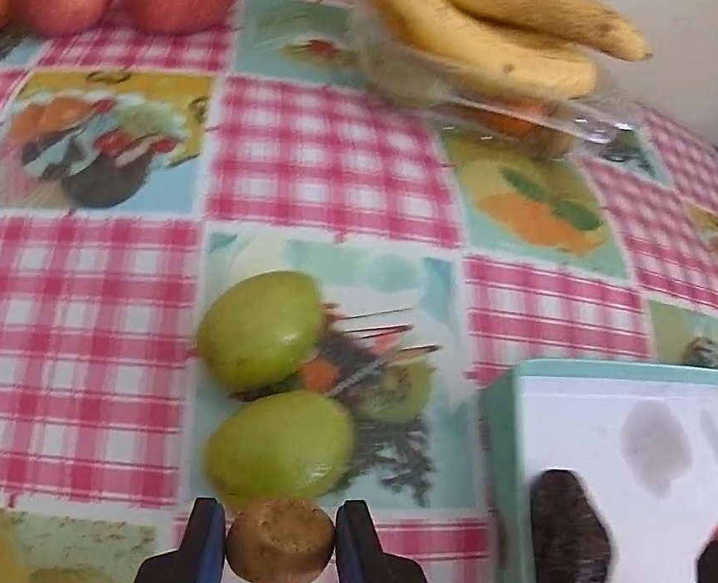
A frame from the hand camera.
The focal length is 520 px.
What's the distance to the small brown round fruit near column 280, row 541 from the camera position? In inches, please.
Approx. 4 inches
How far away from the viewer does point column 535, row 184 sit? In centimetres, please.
Approx. 30 centimetres
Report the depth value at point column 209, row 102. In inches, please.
Approx. 10 inches
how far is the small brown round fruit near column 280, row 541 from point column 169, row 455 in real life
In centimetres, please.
Approx. 8 centimetres
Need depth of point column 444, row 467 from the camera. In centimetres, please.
Approx. 20 centimetres
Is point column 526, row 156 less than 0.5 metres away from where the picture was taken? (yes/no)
Yes
